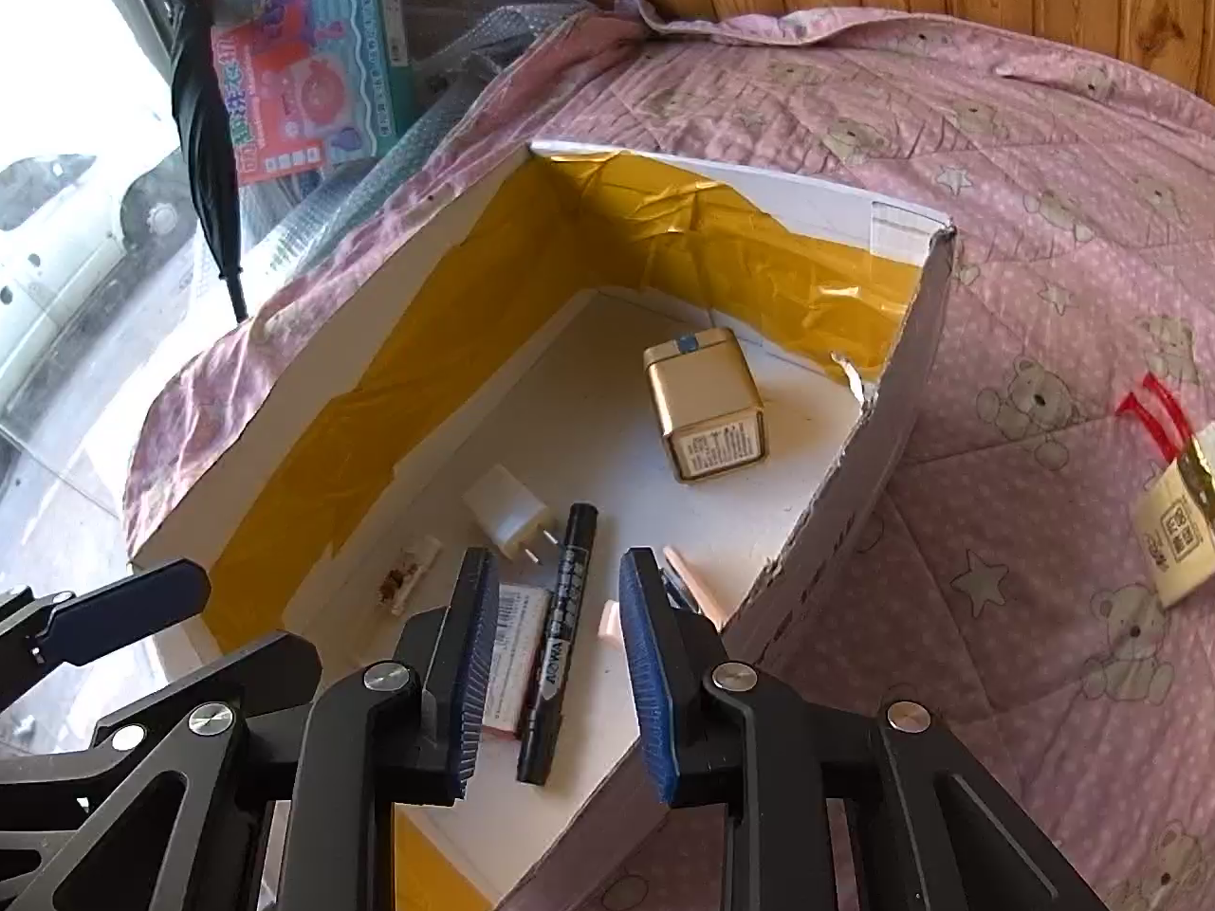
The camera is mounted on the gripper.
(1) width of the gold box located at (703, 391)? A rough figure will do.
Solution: About 5 cm
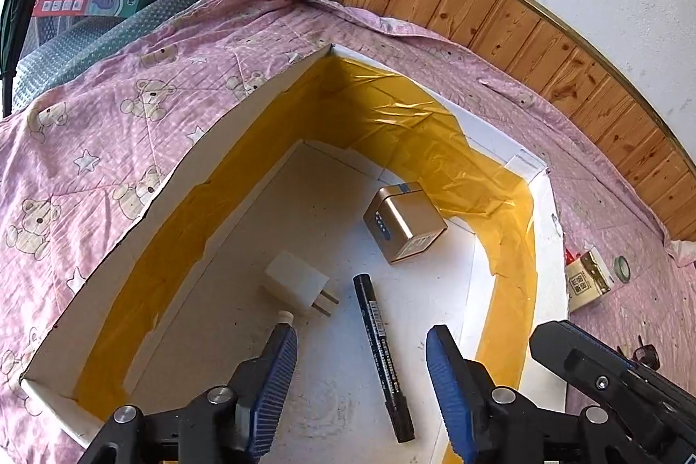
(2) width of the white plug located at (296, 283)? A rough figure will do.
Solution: About 3 cm
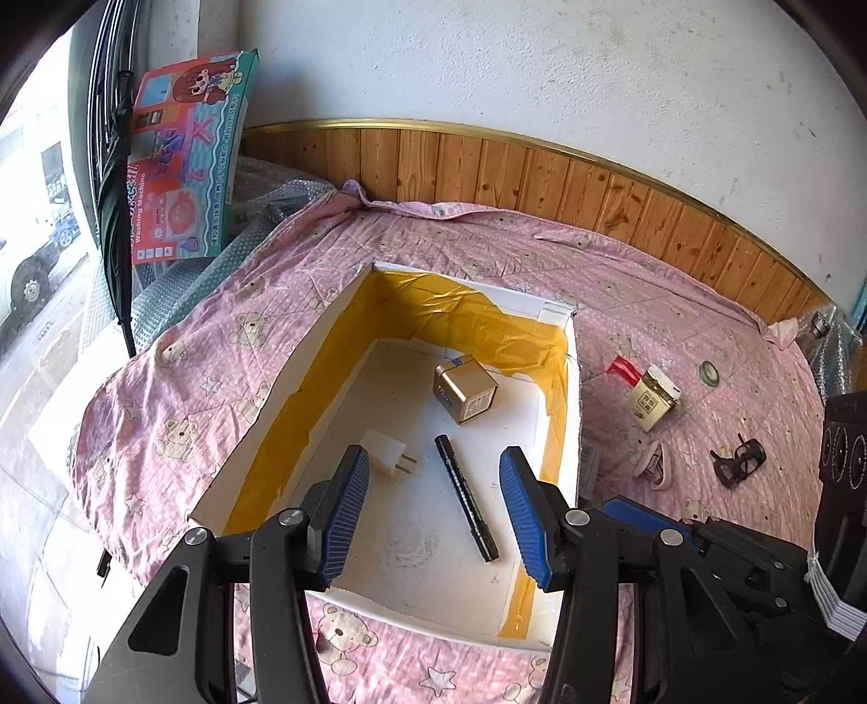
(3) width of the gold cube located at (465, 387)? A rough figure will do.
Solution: About 6 cm
